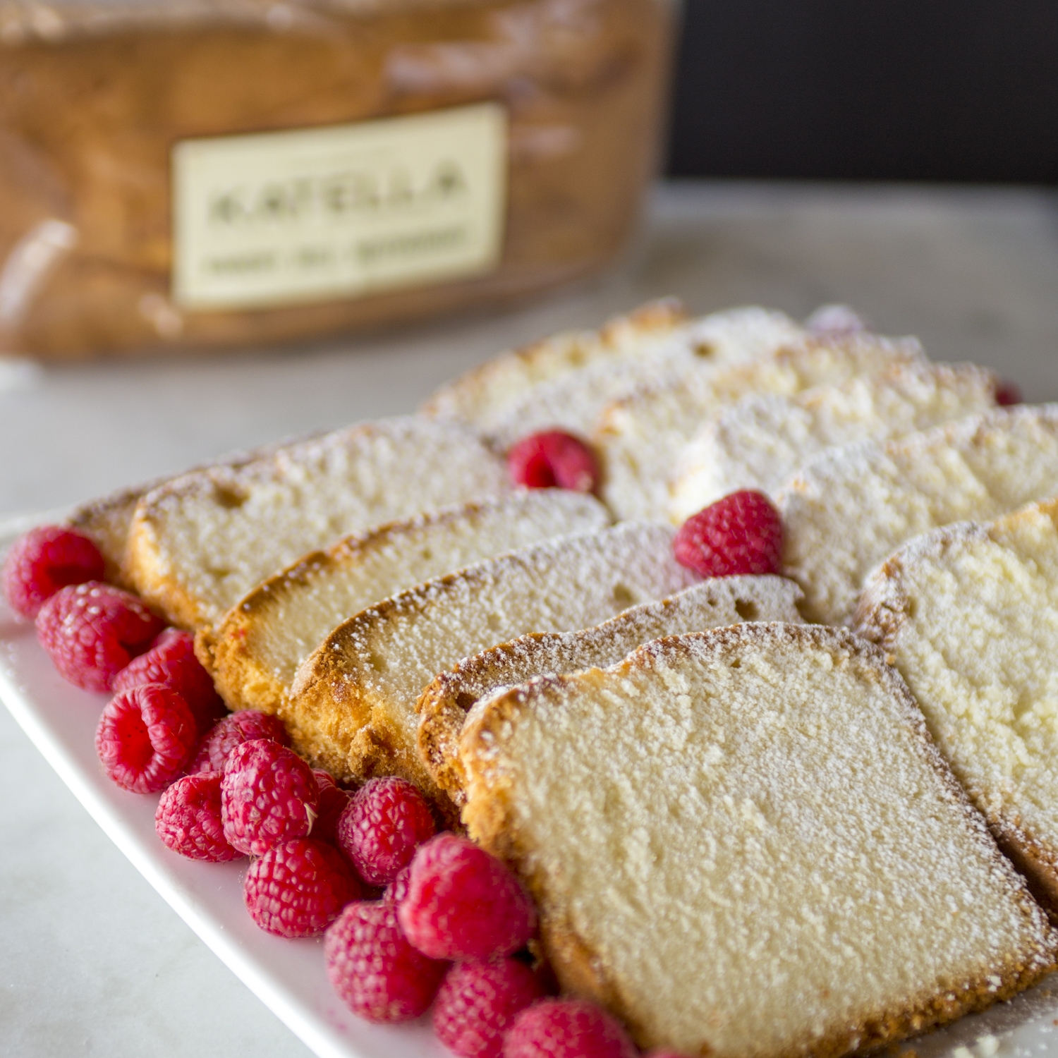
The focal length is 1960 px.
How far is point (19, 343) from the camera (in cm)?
59.2
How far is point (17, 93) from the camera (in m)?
0.519
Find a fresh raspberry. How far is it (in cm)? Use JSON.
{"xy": [463, 903], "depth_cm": 32.3}
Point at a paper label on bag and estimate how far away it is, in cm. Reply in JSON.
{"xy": [338, 207], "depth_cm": 57.6}
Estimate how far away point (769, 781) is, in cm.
35.7
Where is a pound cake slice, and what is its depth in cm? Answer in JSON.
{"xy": [454, 628], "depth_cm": 39.1}
